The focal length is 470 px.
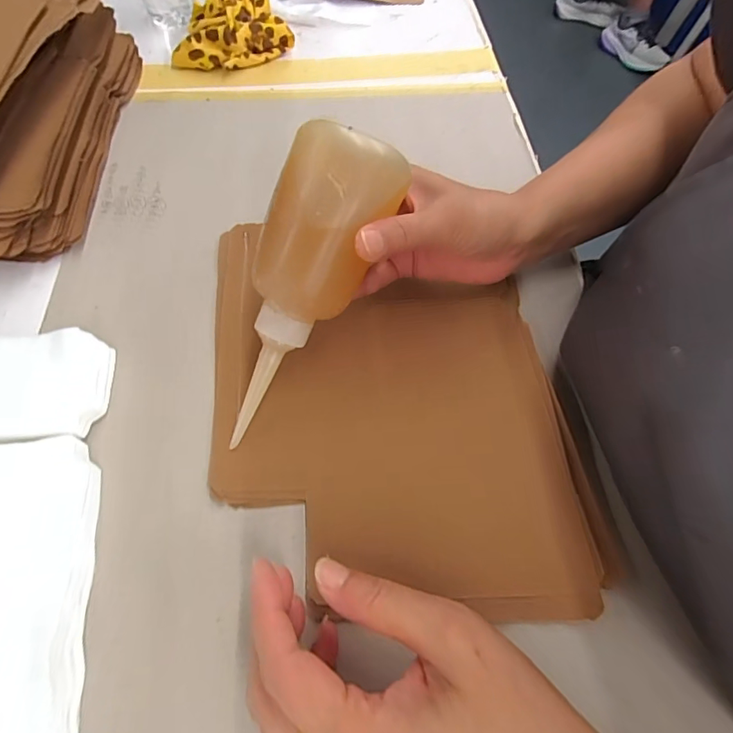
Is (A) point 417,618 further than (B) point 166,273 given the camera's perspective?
No

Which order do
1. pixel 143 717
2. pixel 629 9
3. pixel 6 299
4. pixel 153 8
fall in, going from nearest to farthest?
pixel 143 717 < pixel 6 299 < pixel 153 8 < pixel 629 9

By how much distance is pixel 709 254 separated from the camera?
0.192m

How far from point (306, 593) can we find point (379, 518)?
2.01 inches

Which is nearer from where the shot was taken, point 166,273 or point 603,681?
point 603,681

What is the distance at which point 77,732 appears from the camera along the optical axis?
21.3 cm

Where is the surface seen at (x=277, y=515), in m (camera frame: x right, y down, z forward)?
(-0.049, 0.077, 0.259)

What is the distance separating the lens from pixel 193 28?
40.1cm

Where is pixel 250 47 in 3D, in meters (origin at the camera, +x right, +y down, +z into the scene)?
(-0.111, -0.307, 0.407)

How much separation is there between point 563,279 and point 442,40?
302 millimetres

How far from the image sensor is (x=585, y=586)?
0.256m

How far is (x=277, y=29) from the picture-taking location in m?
0.409

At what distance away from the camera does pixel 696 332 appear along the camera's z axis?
0.192m

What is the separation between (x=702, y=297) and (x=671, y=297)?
0.013 m

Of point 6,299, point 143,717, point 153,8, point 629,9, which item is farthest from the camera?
point 629,9

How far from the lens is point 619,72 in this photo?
5.970 feet

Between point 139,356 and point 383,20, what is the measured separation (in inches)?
17.44

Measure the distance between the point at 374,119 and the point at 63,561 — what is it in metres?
0.393

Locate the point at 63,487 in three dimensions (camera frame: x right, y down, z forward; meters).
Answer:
(-0.157, 0.061, 0.238)

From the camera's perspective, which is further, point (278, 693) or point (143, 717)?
point (143, 717)

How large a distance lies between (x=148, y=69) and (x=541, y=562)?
0.503 metres

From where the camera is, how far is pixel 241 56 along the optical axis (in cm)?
40.5

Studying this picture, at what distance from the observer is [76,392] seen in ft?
0.828
